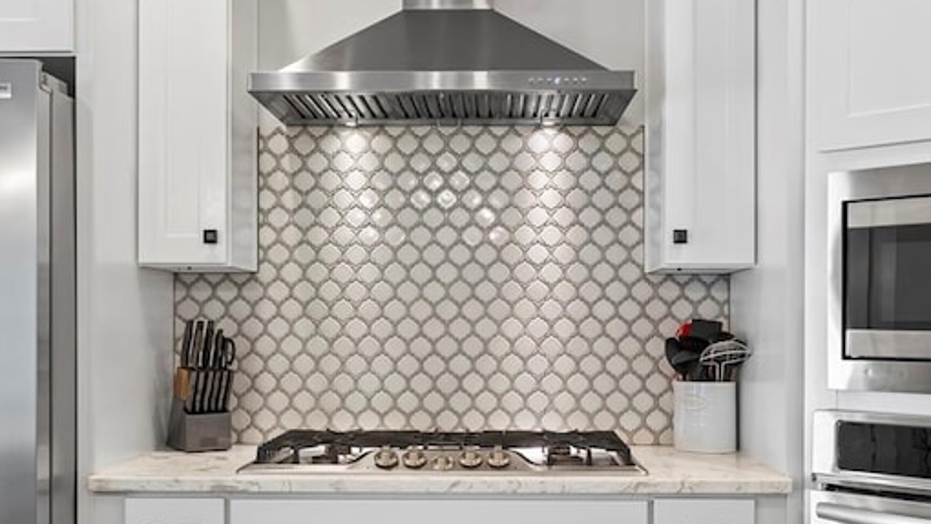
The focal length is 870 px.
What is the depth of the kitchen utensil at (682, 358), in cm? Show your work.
Edge pixels: (684, 338), (684, 380)
True size ≈ 12.0 cm
Size in the image = 380 − 338 = 42 px
Depth = focal length × true size / size in the image = 870 × 12.0 / 42 = 248.6 cm
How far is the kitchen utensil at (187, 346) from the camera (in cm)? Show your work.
Edge pixels: (187, 320), (186, 367)
True size ≈ 13.5 cm
Size in the image = √((187 − 186)² + (367 − 320)²) = 47 px
Depth = focal length × true size / size in the image = 870 × 13.5 / 47 = 249.9 cm
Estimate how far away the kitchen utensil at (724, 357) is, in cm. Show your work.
Edge pixels: (699, 359), (748, 359)
True size ≈ 13.8 cm
Size in the image = 748 − 699 = 49 px
Depth = focal length × true size / size in the image = 870 × 13.8 / 49 = 245.0 cm
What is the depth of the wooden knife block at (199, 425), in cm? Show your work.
Edge pixels: (167, 427), (232, 427)
True size ≈ 18.2 cm
Size in the image = 232 − 167 = 65 px
Depth = focal length × true size / size in the image = 870 × 18.2 / 65 = 243.6 cm
